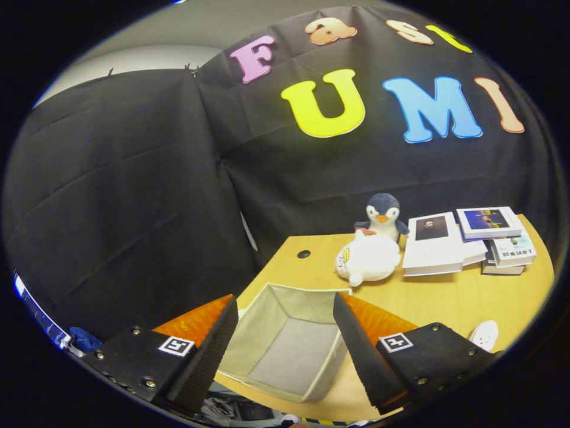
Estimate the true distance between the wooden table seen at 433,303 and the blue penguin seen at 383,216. About 326 mm.
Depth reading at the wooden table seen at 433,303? Maybe 323 mm.
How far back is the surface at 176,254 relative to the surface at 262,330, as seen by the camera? About 392 mm further away.
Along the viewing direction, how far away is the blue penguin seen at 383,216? It's roughly 529 mm from the lens.
